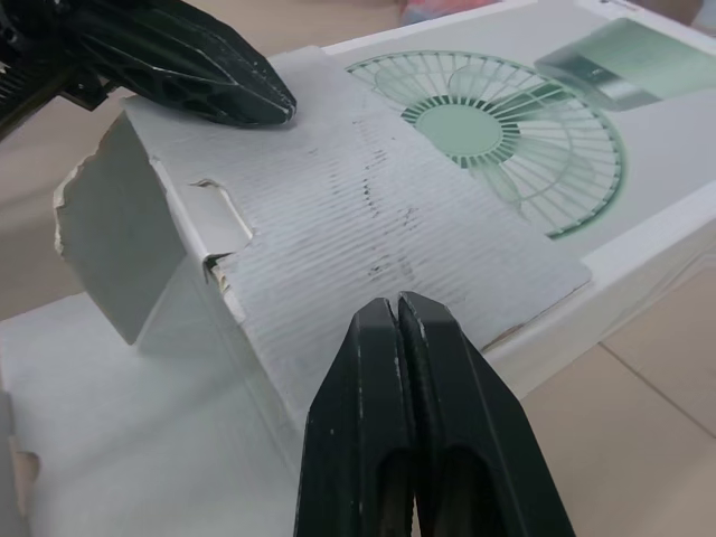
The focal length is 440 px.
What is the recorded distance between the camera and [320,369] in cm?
9.4

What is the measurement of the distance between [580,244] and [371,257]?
0.06m

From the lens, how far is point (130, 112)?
151mm

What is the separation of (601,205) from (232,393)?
15.0 cm

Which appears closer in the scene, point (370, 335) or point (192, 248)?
point (370, 335)

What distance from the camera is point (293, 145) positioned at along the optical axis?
0.14 meters

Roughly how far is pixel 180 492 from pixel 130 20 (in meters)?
0.16

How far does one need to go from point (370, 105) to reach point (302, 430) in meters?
0.12

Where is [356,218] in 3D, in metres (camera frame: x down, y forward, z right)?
(-0.015, 0.124, -0.001)

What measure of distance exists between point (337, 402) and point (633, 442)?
154 mm

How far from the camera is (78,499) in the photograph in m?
0.15

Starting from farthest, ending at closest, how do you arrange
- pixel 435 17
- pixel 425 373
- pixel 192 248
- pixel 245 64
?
pixel 435 17, pixel 245 64, pixel 192 248, pixel 425 373

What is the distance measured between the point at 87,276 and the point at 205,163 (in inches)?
2.84

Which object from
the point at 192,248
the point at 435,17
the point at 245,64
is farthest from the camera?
the point at 435,17

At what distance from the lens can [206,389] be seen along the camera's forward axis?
17.7 cm

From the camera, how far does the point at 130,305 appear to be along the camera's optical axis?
0.18 metres

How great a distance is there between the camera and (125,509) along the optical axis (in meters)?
0.15

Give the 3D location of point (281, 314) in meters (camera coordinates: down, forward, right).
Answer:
(0.010, 0.103, -0.019)

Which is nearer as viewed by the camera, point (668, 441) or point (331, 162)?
point (331, 162)

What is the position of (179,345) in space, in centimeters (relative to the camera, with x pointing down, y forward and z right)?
(3.1, 18.9, -7.9)

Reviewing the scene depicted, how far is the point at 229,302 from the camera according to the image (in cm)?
10.5

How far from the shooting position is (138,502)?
15.1 cm
